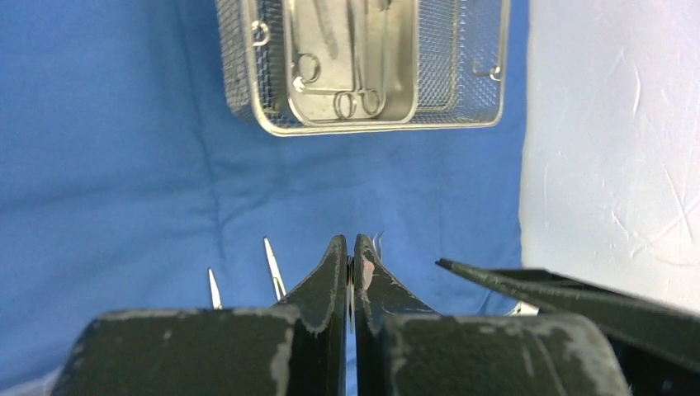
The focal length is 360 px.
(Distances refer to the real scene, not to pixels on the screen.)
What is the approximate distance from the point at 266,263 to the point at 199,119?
5.85 inches

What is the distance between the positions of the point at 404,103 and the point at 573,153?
0.410 meters

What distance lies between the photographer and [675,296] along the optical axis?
0.570 m

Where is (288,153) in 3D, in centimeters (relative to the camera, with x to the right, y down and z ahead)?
(-6.6, -4.4, 34.9)

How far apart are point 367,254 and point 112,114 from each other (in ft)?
0.780

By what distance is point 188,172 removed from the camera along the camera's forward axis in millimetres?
292

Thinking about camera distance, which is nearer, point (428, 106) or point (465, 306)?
point (428, 106)

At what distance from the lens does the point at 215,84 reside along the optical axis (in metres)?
0.295

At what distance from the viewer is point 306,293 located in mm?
87

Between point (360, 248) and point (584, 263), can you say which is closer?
point (360, 248)

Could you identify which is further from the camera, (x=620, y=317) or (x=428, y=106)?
(x=428, y=106)

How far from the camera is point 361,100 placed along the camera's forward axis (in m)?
0.392

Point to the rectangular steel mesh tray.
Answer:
(458, 57)

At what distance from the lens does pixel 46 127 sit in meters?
0.231

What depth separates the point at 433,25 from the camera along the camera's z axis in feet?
1.481

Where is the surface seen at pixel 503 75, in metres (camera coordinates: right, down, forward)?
(0.187, -0.157, 0.451)

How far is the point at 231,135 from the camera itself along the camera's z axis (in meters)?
0.310

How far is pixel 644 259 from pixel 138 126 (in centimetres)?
73.8
